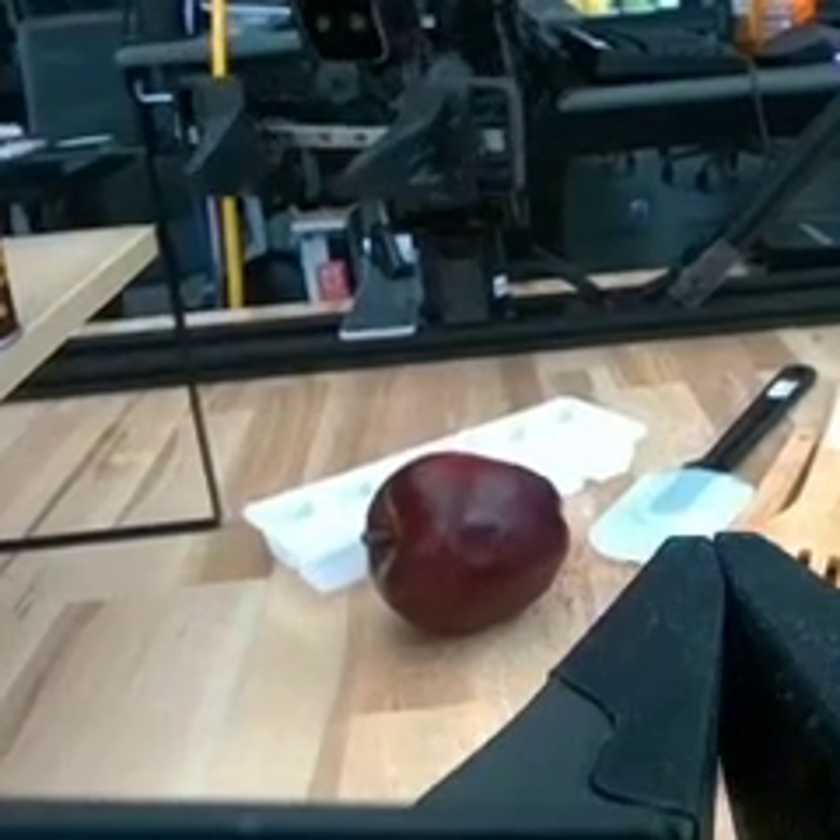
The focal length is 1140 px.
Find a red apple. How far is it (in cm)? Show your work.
Location: (467, 537)
Opposite edges: (369, 564), (562, 516)
Span in the image = √((562 - 369)² + (564 - 516)²) = 199 px
Real span ≈ 7.7 cm
Distance = focal length × real span / span in the image = 1140 × 7.7 / 199 = 44.1 cm
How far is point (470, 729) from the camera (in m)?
0.40
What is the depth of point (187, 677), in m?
0.45
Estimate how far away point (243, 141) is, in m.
0.57
